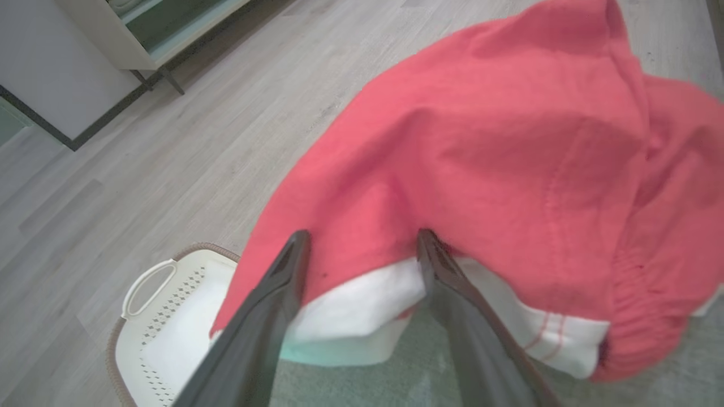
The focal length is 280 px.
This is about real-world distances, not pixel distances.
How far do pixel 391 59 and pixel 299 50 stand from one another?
1.551 feet

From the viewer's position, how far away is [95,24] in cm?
108.0

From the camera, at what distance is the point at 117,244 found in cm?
79.3

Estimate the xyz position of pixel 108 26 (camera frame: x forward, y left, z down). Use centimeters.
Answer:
(104.8, 102.1, -76.8)

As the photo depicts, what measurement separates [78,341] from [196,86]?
43.28 inches

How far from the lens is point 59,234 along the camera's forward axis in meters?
0.893

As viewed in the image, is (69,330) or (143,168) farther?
(143,168)

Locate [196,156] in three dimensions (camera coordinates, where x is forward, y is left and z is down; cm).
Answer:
(94.5, 57.0, -20.6)

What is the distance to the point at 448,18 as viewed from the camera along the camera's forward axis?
1055 mm

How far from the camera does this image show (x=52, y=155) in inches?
48.62

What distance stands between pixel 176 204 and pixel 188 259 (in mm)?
399

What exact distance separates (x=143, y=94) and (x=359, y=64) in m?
1.141

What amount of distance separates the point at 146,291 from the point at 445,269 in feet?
1.980

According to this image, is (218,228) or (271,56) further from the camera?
(271,56)

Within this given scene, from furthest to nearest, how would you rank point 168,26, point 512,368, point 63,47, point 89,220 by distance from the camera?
1. point 168,26
2. point 63,47
3. point 89,220
4. point 512,368

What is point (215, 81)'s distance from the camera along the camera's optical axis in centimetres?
123.3

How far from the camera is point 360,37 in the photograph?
1142mm

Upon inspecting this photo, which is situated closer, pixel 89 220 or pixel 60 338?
pixel 60 338

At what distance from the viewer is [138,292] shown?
1.607 ft

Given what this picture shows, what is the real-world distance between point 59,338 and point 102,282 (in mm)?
161

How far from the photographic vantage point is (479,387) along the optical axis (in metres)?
0.060

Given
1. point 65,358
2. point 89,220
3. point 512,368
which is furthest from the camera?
point 89,220

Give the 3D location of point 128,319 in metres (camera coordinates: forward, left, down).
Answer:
(0.458, 0.400, 0.177)
